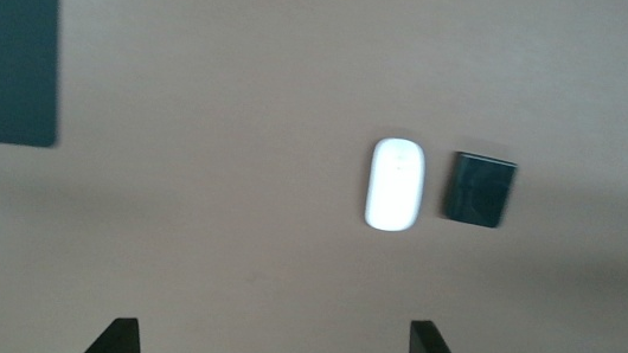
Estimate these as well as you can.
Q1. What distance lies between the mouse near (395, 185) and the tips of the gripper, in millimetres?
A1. 399

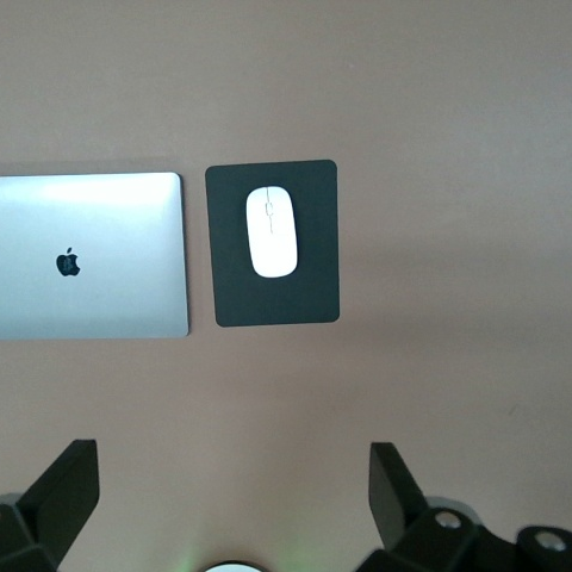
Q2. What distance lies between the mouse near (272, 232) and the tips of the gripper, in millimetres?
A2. 421

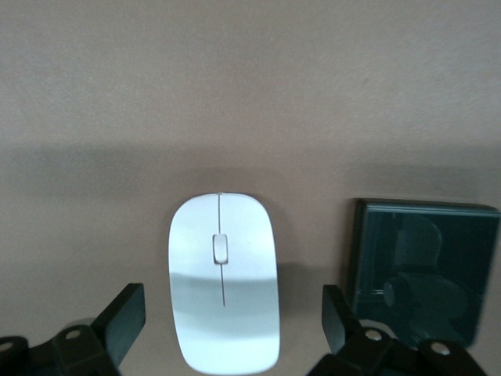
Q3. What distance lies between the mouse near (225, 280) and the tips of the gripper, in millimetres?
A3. 20

